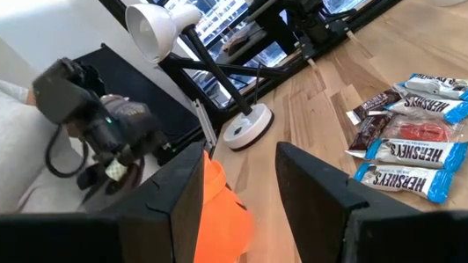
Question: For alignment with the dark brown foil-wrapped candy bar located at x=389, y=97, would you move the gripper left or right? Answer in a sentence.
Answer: From the hand's current position, the dark brown foil-wrapped candy bar located at x=389, y=97 is to the right.

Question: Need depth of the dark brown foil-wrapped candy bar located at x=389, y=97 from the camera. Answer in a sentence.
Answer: The camera sees the dark brown foil-wrapped candy bar located at x=389, y=97 at a depth of 14.9 inches.

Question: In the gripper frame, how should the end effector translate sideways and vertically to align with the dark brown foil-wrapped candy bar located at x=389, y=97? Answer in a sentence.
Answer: It's 8.5 inches to the right and 2.6 inches down in the gripper's frame.

